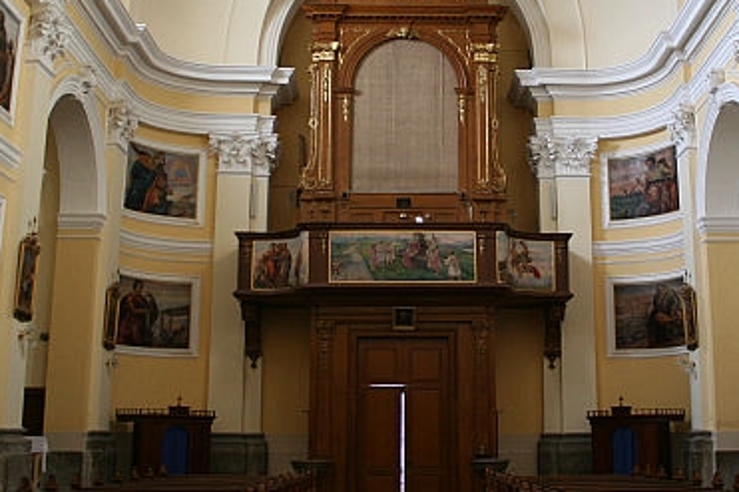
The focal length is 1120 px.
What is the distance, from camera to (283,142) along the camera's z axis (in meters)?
20.6

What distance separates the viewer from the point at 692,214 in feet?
55.2

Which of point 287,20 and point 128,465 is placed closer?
point 128,465

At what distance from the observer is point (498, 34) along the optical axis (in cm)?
2108

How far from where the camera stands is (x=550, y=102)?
62.9 ft

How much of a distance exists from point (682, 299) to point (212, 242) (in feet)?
25.1

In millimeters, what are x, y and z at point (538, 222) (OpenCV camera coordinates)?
(2996, -420, 19661)

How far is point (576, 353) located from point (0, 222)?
31.4ft

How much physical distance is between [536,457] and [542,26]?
7.47 m

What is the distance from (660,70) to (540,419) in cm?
606

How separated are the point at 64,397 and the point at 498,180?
7.48 m

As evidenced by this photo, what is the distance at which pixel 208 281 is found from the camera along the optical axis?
1861cm

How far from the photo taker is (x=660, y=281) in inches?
709

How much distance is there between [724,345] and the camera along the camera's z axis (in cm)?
1584

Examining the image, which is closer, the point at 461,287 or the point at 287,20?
the point at 461,287

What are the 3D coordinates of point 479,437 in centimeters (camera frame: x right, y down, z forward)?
(168, 292, 1724)

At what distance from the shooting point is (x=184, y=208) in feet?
61.7

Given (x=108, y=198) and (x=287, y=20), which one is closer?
(x=108, y=198)

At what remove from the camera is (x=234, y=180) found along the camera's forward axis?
18924mm

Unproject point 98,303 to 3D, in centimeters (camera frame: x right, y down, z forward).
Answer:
(-385, 81, 1637)

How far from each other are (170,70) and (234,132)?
57.3 inches
